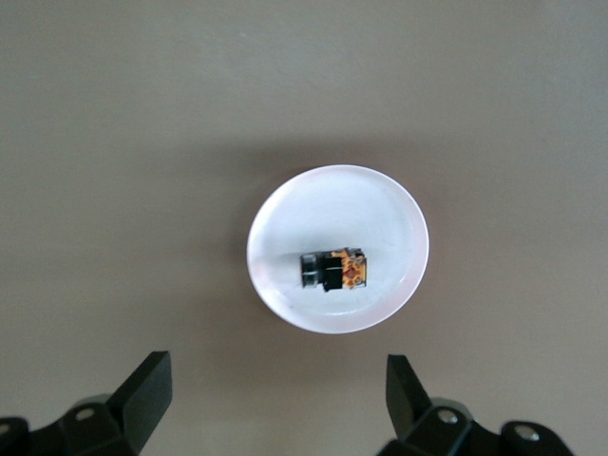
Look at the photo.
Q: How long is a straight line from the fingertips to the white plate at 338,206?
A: I'd put it at 23.3 centimeters.
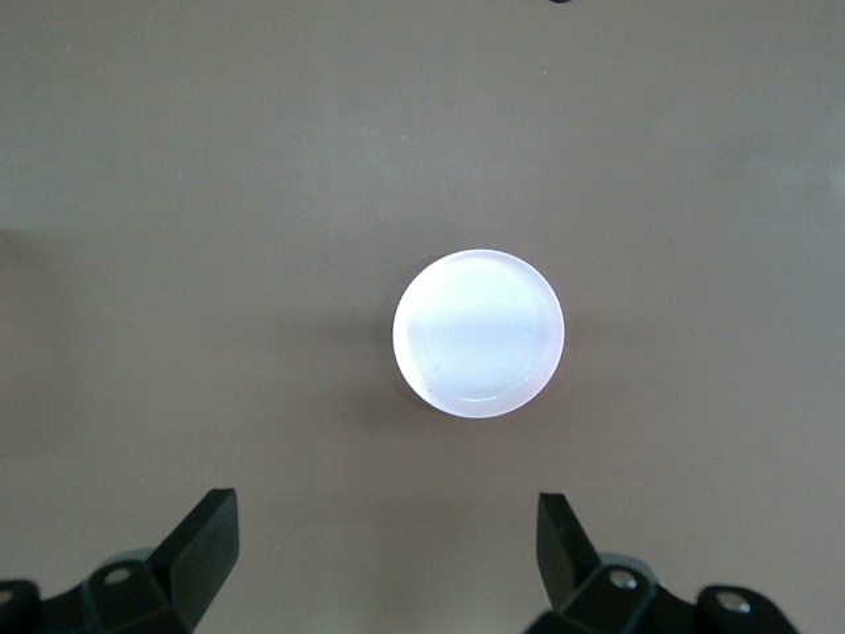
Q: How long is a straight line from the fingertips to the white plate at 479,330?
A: I'd put it at 41.4 centimeters.
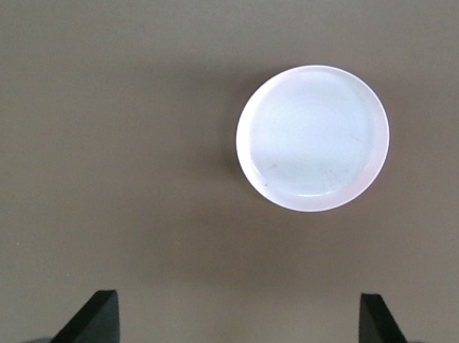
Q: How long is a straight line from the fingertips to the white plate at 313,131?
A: I'd put it at 36.4 centimeters.
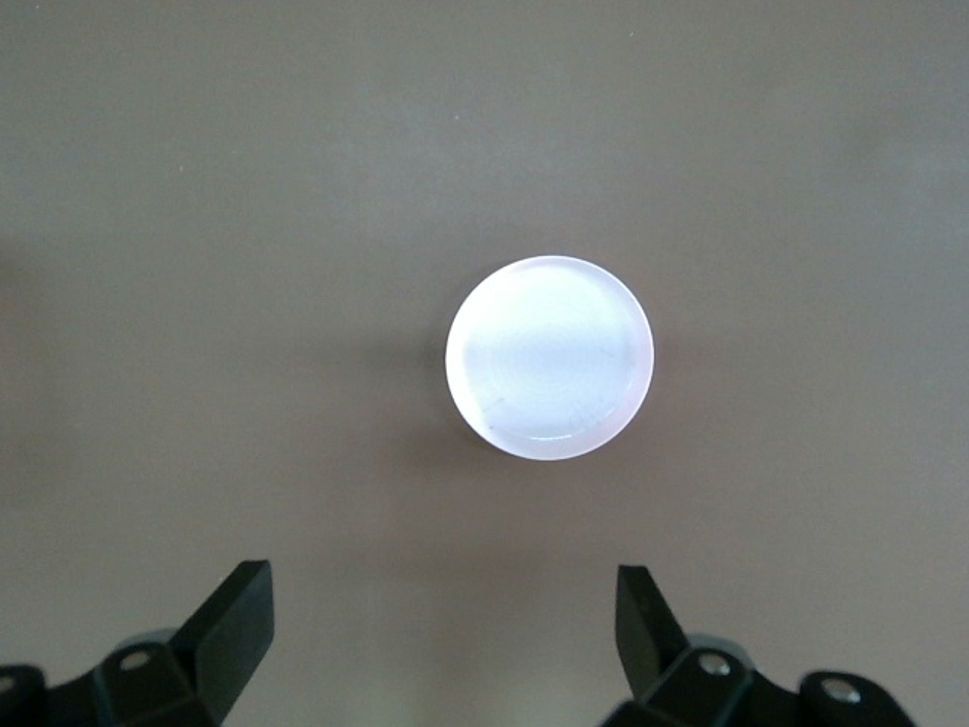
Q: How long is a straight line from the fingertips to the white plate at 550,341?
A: I'd put it at 38.7 centimeters.
